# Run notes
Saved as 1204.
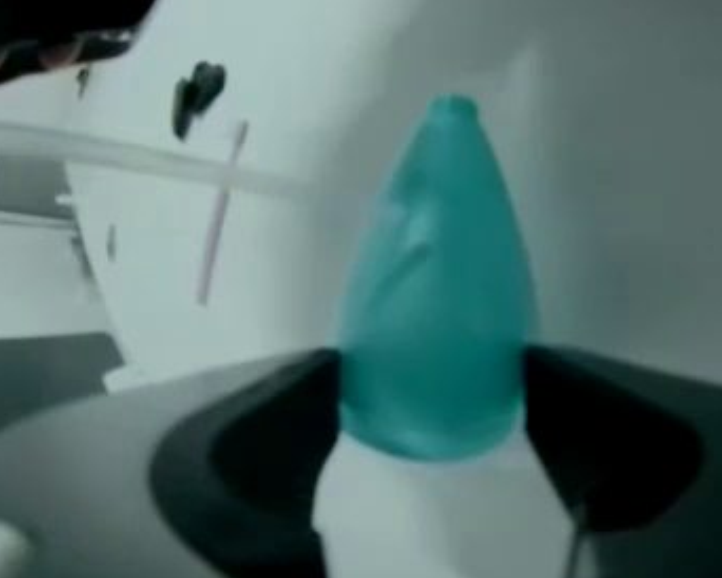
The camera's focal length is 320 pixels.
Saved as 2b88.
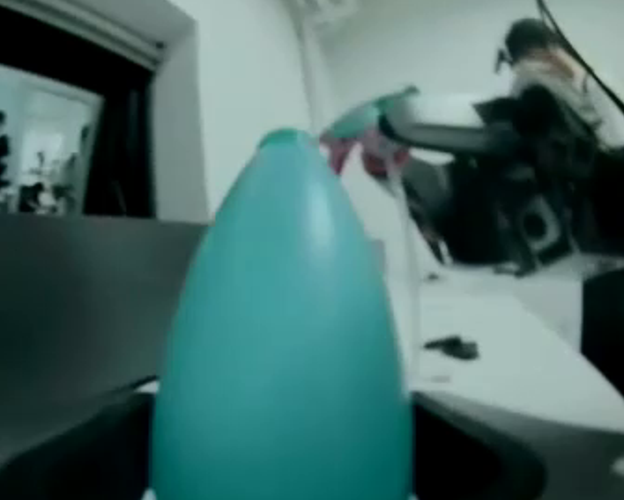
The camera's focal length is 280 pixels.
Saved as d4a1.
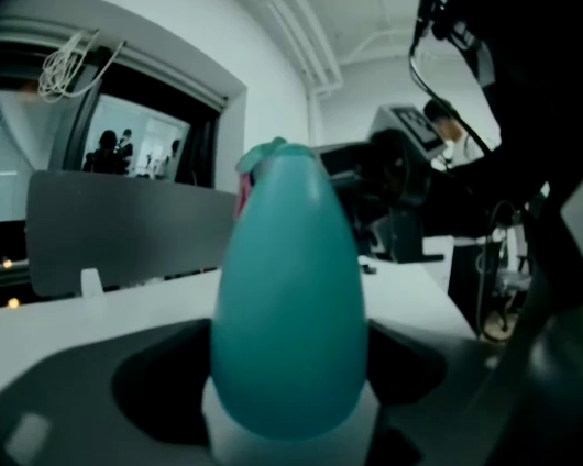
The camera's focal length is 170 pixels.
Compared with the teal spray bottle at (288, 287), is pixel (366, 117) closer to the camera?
No.
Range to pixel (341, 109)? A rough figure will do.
Looks like 174 cm.
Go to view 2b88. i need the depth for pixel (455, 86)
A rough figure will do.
Somewhere near 153 cm.
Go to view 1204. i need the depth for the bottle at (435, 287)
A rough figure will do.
It's roughly 8 cm from the lens.
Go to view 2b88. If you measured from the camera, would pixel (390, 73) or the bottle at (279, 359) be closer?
The closer one is the bottle at (279, 359).
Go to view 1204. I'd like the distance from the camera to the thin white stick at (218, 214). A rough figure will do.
Somewhere near 28 cm.
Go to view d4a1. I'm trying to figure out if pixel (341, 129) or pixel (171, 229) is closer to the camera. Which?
The closer one is pixel (171, 229).
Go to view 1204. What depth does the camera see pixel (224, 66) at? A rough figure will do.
Looks like 27 cm.
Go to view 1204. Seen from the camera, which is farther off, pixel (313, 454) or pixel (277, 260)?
That's pixel (277, 260).
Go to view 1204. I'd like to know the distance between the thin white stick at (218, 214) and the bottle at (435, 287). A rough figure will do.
About 26 cm, straight-line.
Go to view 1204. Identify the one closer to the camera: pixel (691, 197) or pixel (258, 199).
Pixel (691, 197) is closest.
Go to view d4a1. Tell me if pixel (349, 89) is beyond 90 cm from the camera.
Yes.
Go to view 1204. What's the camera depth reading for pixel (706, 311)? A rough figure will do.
Roughly 10 cm.
